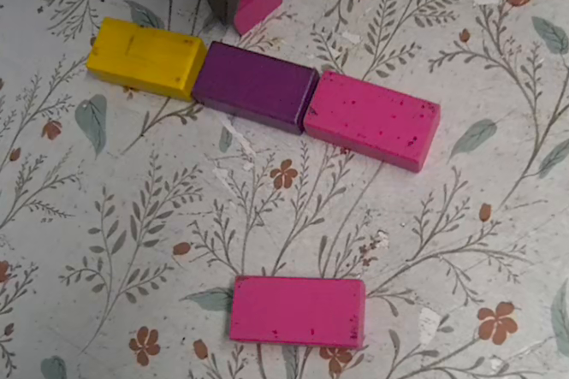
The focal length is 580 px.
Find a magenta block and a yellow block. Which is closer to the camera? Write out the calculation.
Magenta block: pixel (287, 310), depth ≈ 25.9 cm
Yellow block: pixel (139, 57), depth ≈ 29.9 cm
Depths: 25.9 < 29.9
Closer: magenta block
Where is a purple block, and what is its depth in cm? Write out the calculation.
Pixel: (252, 85)
Edge pixels: (245, 117), (264, 55)
Size in the image = sqrt((264 - 245)^2 + (117 - 55)^2) = 65 px
True size ≈ 3.1 cm
Depth = focal length * true size / size in the image = 580 * 3.1 / 65 = 27.7 cm
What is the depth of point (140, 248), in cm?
29.3
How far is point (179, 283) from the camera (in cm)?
28.6
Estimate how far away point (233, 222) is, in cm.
28.8
